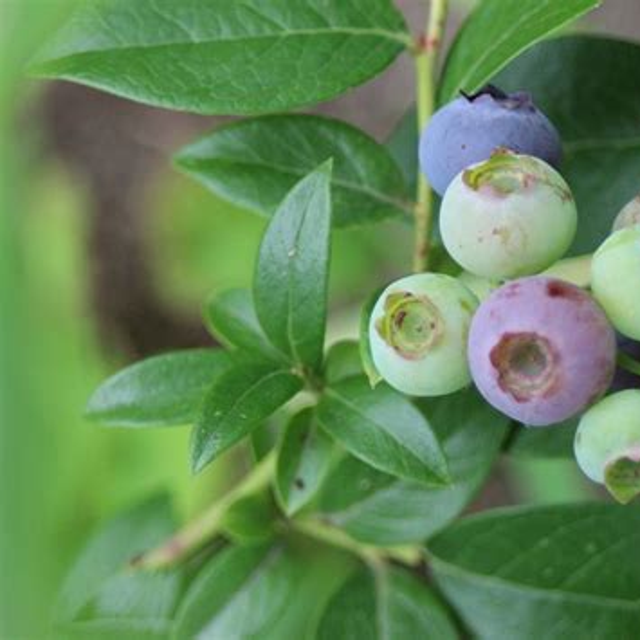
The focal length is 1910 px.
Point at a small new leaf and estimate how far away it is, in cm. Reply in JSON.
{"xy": [298, 271], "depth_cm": 19.3}
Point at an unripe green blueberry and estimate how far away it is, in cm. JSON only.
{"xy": [507, 217], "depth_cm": 16.5}
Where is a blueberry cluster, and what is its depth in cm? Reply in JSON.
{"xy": [563, 318], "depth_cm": 15.9}
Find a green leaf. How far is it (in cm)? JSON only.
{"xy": [630, 125], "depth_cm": 22.2}
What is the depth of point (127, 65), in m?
0.195
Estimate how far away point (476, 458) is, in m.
0.214
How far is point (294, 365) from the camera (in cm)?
20.0
